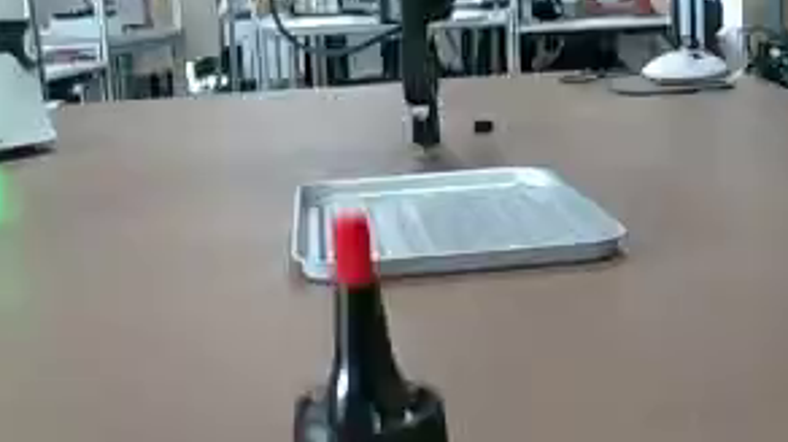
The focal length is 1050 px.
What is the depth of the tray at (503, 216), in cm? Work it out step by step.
Real size ≈ 20.0 cm
Edge pixels: (293, 235), (600, 210)
Size in pixels = √((600 − 293)² + (235 − 210)²) = 308 px
Depth = focal length × real size ÷ size in pixels = 1050 × 20.0 ÷ 308 = 68.2 cm
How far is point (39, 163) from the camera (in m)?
1.105
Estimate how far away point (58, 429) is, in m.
0.405
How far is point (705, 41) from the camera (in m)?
1.817
